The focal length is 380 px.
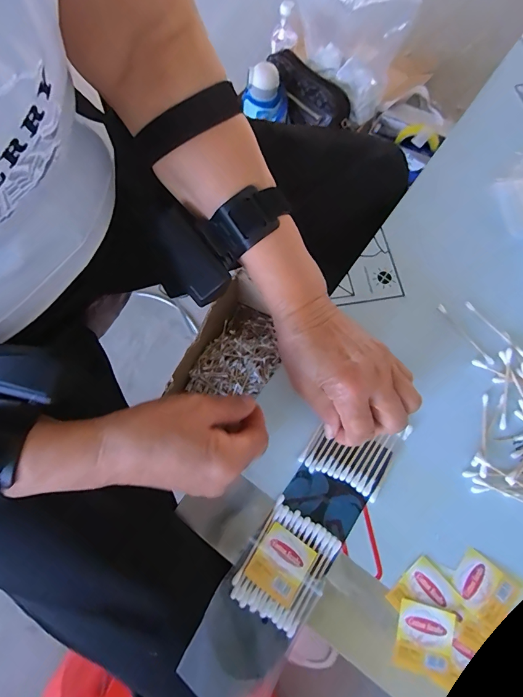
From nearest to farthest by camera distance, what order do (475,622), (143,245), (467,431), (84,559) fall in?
(84,559) → (475,622) → (467,431) → (143,245)

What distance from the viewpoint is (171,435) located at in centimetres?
23.9

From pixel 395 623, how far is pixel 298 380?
19.5 centimetres

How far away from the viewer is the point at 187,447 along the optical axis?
239 millimetres

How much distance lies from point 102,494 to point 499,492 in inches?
12.26

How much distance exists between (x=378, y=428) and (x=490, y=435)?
0.378ft

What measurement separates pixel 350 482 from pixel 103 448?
0.645ft

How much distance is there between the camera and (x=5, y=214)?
7.44 inches

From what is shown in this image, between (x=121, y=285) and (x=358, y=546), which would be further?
(x=121, y=285)

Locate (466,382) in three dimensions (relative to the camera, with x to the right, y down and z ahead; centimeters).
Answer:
(18.8, 3.1, 34.8)

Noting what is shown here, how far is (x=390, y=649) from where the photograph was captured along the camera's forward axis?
27.8cm

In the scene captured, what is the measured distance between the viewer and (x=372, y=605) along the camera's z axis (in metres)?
0.288

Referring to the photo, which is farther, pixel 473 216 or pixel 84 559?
pixel 473 216

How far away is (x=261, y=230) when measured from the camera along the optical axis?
0.269 meters

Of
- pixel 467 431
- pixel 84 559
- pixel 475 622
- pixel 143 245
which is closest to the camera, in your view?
pixel 84 559

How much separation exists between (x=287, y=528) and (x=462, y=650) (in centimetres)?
14.9

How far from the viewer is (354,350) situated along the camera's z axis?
0.278m

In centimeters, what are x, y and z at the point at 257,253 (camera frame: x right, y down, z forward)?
(-0.3, -7.0, 28.1)

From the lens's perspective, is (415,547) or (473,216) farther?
(473,216)

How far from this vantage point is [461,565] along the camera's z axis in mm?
296

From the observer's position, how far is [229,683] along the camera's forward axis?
245 millimetres

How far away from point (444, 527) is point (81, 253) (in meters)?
0.356

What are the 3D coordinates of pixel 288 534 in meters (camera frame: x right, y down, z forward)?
(0.021, 0.146, 0.299)
